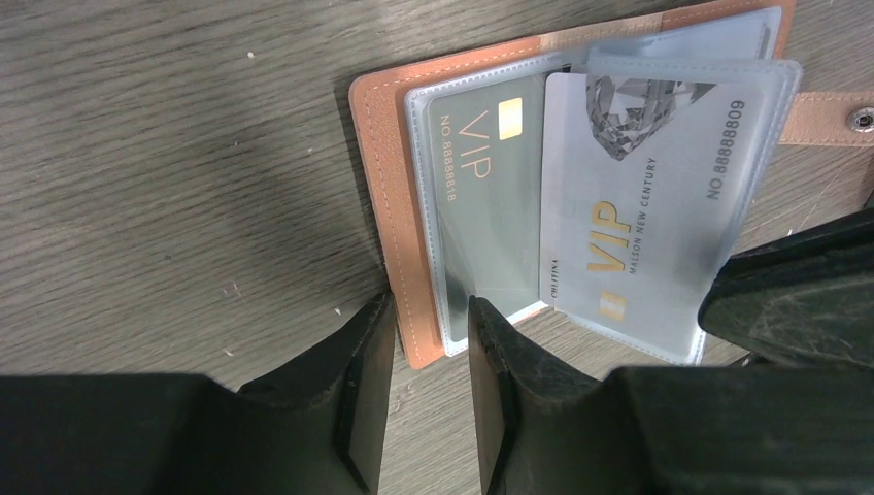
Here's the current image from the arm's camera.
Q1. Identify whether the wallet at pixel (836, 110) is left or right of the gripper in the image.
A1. Right

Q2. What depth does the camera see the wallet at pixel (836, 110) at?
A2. 160 mm

